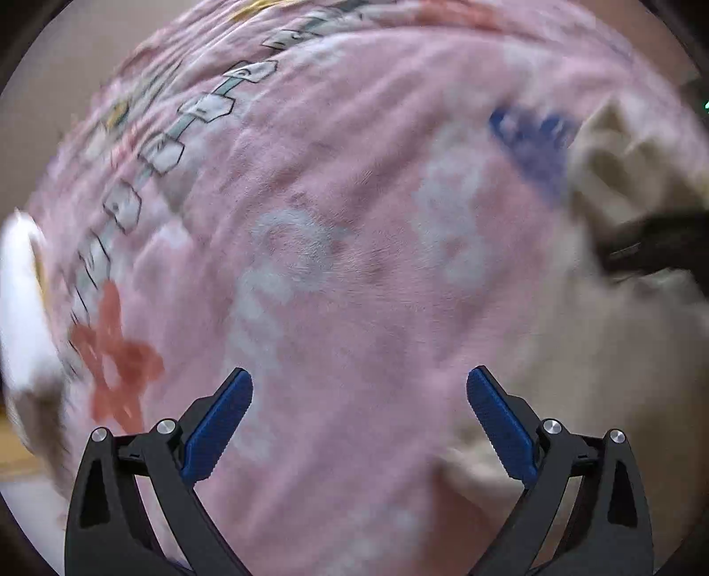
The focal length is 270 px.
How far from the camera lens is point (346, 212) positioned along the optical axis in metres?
0.16

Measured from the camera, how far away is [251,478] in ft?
0.48

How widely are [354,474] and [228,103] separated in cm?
29.6

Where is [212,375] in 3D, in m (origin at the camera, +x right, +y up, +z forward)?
(-0.094, -0.054, 0.156)

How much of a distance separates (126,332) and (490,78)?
0.37 metres

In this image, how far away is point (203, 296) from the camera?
161mm

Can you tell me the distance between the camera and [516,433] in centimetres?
6.5

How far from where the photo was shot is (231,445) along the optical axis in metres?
0.15

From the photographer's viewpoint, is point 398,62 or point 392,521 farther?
point 398,62

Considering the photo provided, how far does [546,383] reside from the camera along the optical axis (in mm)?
136

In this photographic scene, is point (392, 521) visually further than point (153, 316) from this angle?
No

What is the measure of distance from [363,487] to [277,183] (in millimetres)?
203

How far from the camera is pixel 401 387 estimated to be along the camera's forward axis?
0.15m

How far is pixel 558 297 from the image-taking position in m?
0.14

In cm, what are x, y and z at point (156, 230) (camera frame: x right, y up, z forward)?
(-15.4, 4.9, 16.6)

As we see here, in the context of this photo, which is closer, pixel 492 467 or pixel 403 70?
pixel 492 467

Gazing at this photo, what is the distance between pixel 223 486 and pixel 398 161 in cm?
25.8

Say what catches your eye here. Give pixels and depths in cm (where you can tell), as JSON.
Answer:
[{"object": "beige wall", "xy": [53, 89]}, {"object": "pink blanket", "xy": [337, 248], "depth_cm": 15.7}, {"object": "garment", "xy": [590, 346]}]
